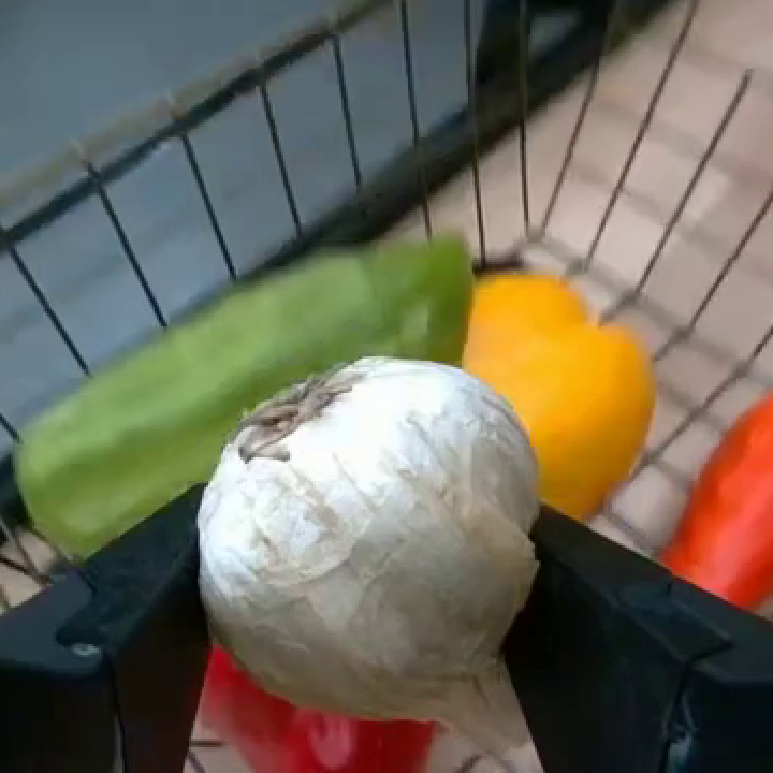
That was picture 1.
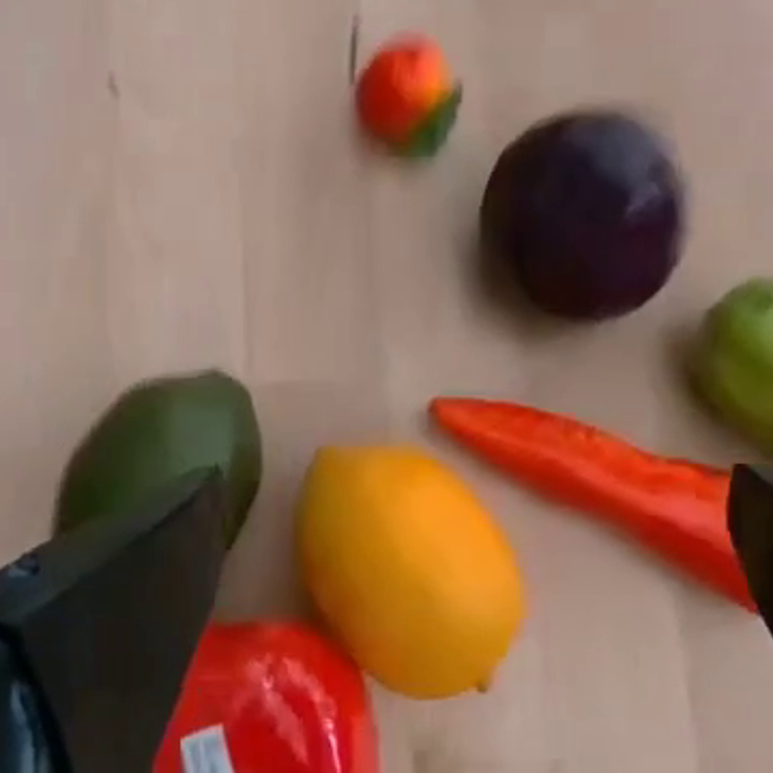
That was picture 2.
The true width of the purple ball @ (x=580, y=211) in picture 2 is 5.9 centimeters.
